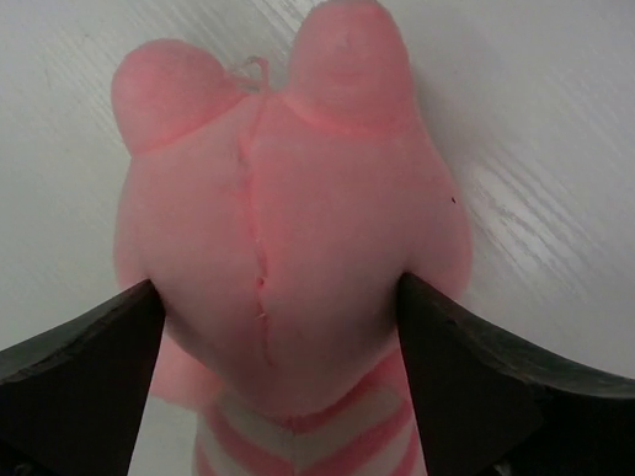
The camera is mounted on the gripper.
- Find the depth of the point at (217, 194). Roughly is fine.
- 127mm
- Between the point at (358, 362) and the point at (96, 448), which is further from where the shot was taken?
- The point at (358, 362)
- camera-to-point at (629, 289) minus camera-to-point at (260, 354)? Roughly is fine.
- 49mm
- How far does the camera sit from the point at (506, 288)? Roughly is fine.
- 188mm
